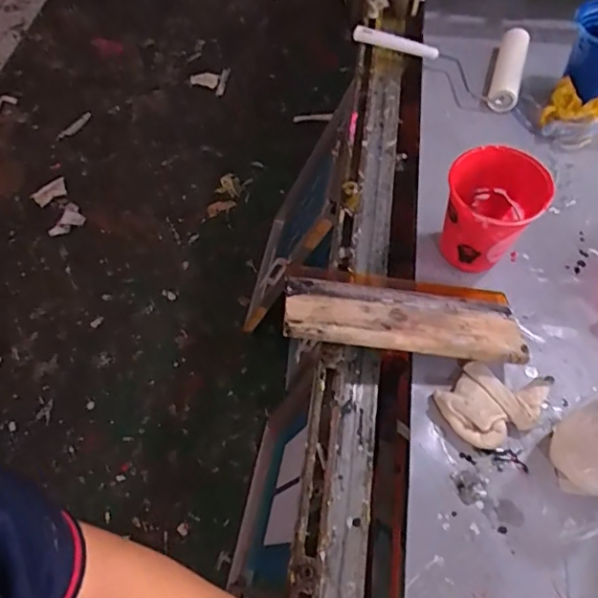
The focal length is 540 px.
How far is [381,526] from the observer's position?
707mm

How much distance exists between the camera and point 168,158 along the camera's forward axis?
1.76m

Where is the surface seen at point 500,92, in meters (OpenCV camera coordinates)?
(0.305, -0.313, 0.822)

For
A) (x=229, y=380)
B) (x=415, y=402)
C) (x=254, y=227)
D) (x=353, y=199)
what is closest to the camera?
(x=415, y=402)

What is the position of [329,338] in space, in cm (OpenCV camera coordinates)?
(3.4, 4.4, 60.5)

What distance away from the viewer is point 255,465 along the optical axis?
4.349ft

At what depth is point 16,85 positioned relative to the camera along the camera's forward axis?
1935 millimetres

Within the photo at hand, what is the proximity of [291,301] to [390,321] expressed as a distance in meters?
0.12

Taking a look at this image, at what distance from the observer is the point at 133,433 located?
1382 millimetres

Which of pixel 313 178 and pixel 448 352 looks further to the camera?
pixel 313 178

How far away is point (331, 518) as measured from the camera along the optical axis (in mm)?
590

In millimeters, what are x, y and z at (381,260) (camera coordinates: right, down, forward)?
(113, -53, 744)

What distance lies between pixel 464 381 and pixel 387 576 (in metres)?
0.27

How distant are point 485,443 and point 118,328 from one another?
46.33 inches

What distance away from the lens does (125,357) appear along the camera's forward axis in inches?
58.31

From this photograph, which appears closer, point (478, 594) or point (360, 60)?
point (478, 594)

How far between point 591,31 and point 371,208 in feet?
1.30

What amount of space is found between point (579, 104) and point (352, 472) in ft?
2.05

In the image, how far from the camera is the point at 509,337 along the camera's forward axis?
638 millimetres

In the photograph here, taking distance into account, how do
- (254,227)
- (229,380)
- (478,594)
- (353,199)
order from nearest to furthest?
(478,594), (353,199), (229,380), (254,227)

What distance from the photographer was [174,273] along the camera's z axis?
1592mm

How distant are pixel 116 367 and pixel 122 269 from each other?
0.31 meters

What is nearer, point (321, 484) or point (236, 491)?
point (321, 484)
